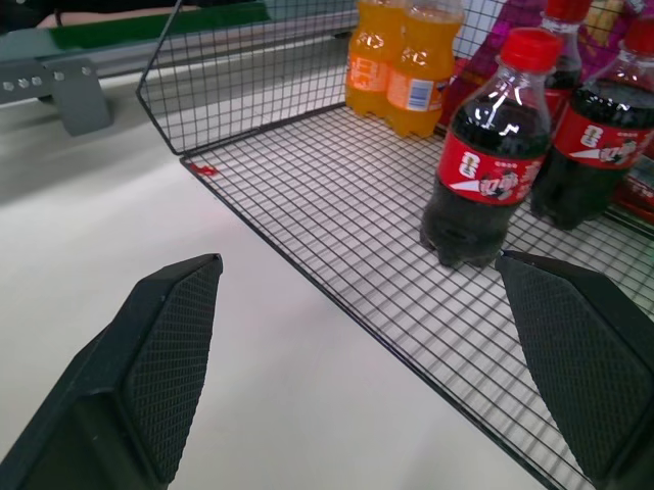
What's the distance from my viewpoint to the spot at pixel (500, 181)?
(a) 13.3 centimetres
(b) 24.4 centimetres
b
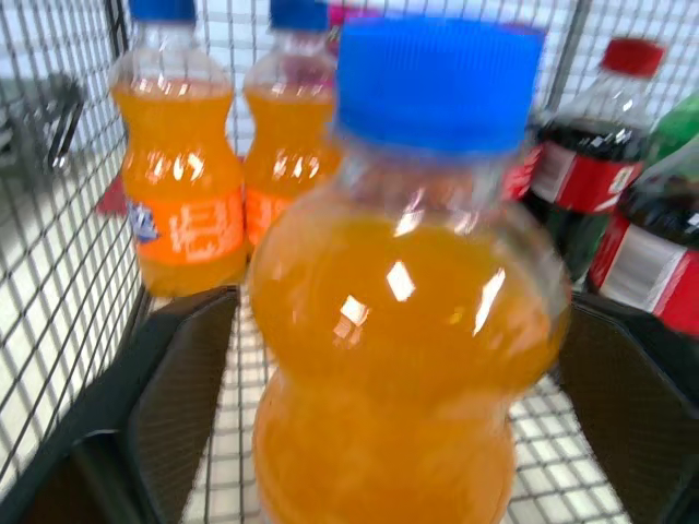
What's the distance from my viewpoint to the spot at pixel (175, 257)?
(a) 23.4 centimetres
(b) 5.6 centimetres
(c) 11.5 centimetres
a
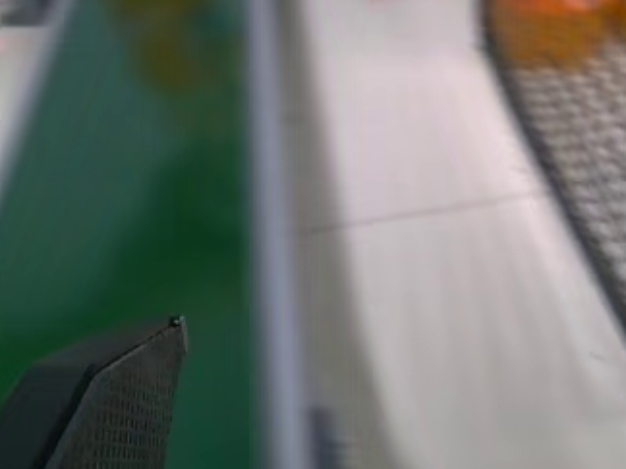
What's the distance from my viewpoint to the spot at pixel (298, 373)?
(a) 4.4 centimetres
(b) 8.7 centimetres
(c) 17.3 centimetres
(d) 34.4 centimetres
c
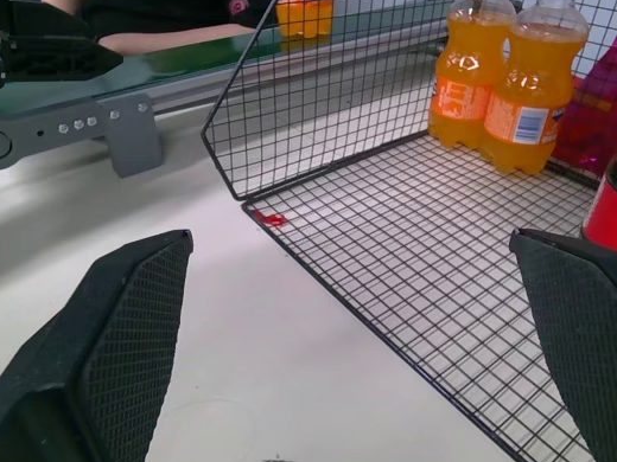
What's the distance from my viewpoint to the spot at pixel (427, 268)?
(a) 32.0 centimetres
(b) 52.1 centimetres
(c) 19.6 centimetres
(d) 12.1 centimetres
a
